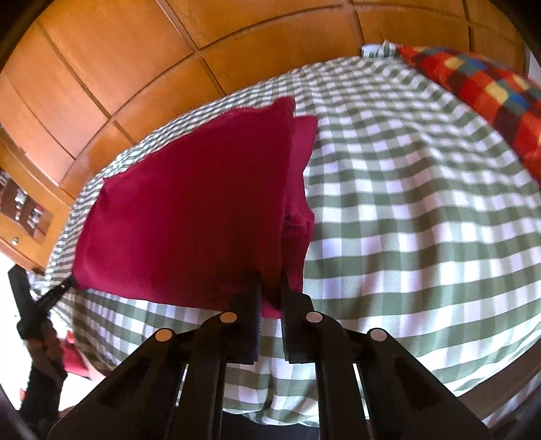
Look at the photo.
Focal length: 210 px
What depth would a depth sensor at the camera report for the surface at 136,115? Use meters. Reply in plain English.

The distance from the camera to the surface at 136,115 comes out to 0.501 meters.

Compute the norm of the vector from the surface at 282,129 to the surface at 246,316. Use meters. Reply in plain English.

The vector from the surface at 282,129 to the surface at 246,316 has a length of 0.165 meters.

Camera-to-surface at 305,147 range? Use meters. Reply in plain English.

The surface at 305,147 is at a depth of 0.199 meters.

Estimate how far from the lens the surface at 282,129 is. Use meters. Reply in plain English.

The surface at 282,129 is at a depth of 0.182 meters.

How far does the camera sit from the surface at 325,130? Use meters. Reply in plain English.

From the viewpoint of this photo, the surface at 325,130 is 0.226 meters away.

